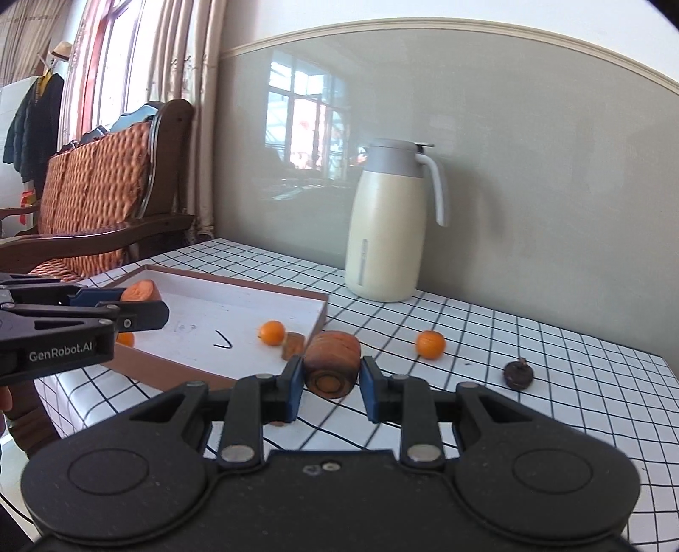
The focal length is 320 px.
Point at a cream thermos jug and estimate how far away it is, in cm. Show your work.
Location: (388, 237)
Edge pixels: (351, 211), (425, 230)
Apparent span = sqrt((425 - 351)**2 + (230 - 211)**2) = 76 px
Actual span ~ 13.0 cm
Distance from the camera = focal length * actual span / apparent span = 320 * 13.0 / 76 = 54.7 cm
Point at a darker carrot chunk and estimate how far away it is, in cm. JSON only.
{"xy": [332, 356], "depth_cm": 13.4}
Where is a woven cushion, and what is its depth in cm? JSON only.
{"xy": [97, 190], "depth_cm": 83.7}
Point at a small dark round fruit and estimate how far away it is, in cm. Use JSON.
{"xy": [517, 374], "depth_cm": 32.7}
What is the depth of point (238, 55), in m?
0.685
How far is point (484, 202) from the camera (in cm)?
53.0
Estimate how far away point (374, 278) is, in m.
0.527
